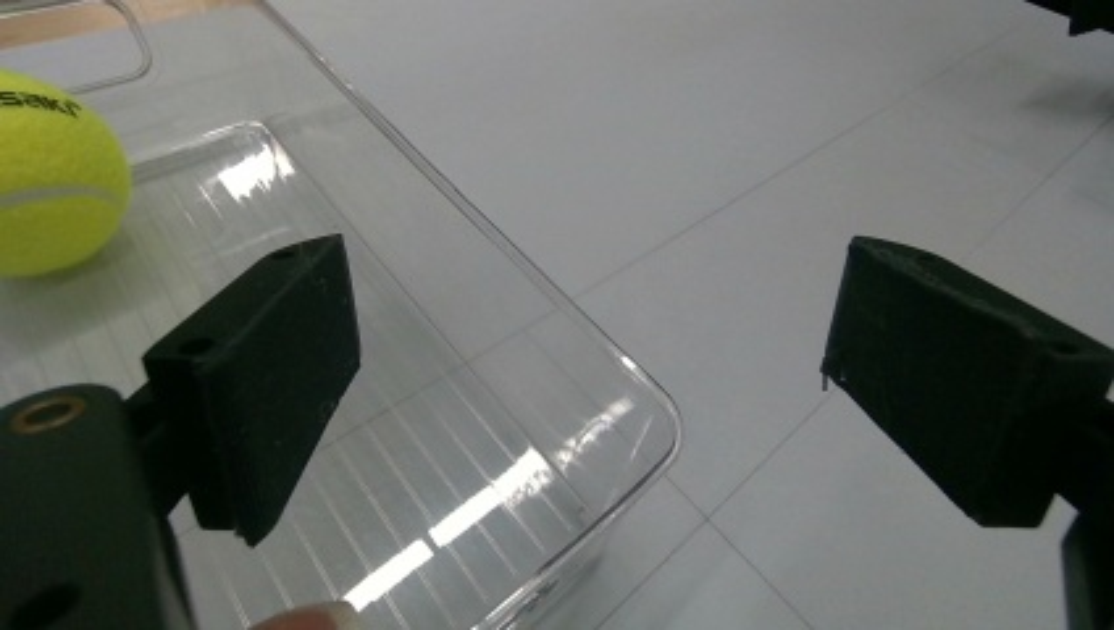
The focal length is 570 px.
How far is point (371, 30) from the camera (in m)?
0.336
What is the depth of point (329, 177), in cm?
25.0
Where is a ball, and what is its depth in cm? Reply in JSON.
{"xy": [48, 169], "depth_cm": 17.3}
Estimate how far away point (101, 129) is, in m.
0.187
